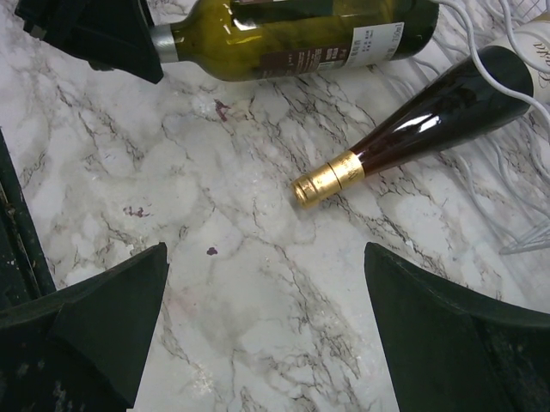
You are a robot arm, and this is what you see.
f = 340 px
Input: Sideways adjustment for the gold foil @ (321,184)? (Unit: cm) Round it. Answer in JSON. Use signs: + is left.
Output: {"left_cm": -4}
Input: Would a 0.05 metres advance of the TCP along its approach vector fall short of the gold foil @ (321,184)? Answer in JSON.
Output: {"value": true}
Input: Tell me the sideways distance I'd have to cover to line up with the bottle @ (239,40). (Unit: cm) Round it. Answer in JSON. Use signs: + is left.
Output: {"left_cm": 2}
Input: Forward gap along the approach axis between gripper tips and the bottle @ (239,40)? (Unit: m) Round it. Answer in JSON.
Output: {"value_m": 0.19}
